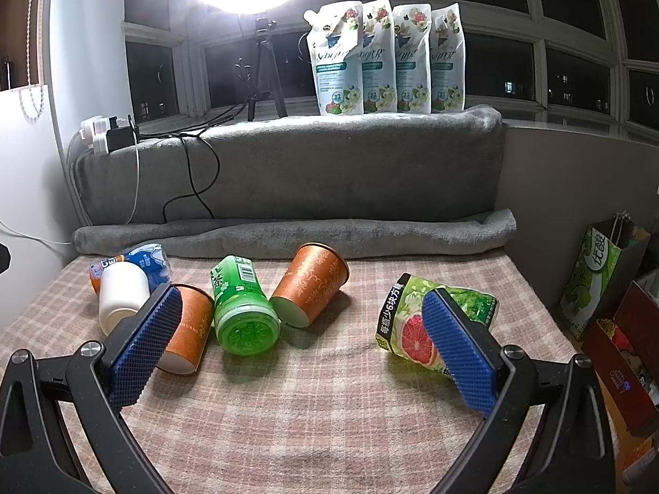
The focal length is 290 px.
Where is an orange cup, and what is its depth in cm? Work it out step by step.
Location: (315, 275)
Endpoints: (289, 324), (331, 249)
Size in the image = sqrt((331 - 289)^2 + (324 - 249)^2) = 86 px
True size ≈ 9.8 cm
Depth = focal length * true size / size in the image = 290 * 9.8 / 86 = 33.0 cm
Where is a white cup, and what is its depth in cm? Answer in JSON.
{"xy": [123, 294], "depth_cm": 27.7}
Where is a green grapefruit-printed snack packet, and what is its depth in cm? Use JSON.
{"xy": [401, 335], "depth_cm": 21.7}
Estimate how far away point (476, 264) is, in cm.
35.9
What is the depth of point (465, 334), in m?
0.074
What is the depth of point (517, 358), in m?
0.057
